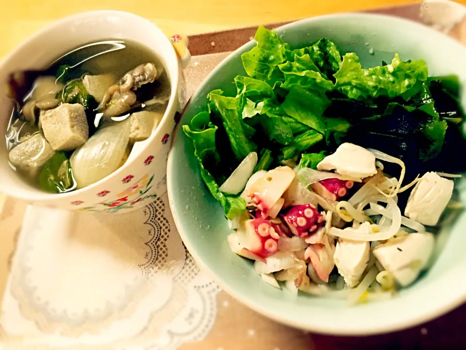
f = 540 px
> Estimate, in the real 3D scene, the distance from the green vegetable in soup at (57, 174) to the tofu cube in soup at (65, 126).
~2.8 centimetres
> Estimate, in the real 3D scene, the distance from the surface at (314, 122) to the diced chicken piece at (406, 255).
~8.4 centimetres
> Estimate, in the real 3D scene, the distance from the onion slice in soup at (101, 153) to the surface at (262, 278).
~11.2 centimetres
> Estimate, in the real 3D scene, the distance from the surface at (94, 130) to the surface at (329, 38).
~14.8 centimetres
